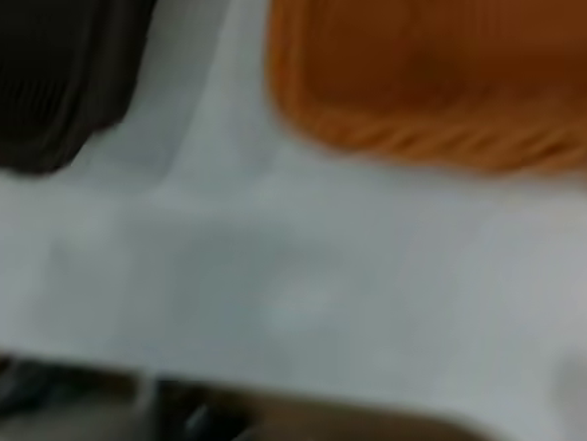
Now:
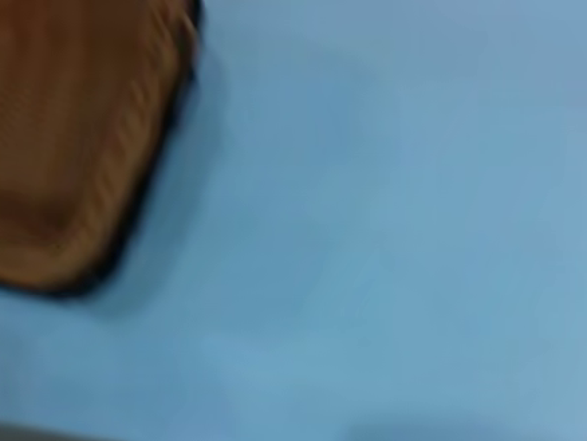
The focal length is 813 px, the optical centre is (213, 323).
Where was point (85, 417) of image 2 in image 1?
[373, 378]
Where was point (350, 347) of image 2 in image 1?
out of view
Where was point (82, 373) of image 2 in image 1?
[361, 321]
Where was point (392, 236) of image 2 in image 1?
out of view
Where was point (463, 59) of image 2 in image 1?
out of view
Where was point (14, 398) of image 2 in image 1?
[282, 360]
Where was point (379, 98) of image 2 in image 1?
out of view
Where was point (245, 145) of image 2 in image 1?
out of view
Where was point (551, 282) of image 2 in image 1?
out of view
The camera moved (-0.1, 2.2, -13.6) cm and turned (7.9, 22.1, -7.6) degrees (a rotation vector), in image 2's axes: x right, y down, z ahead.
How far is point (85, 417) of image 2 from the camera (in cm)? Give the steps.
Same point in image 1: (373, 378)
Lens distortion: small
With the camera's turn undone = (373, 378) rotated by (-7.9, -22.1, 7.6) degrees = (39, 494)
Disparity in y = 494 − 417 = 77 px
Pixels from centre = 494 − 323 = 171 px
Depth = (focal length × move down − pixels from centre × move ahead) ÷ disparity = (813 × 2.2 − 171 × (-13.6)) ÷ 77 = (1788.6 − (-2325.6)) ÷ 77 = 4114.2 ÷ 77 = 53.4 cm
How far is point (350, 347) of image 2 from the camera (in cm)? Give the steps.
Same point in image 1: out of view, so can't triangulate
Depth ≈ 52.1 cm
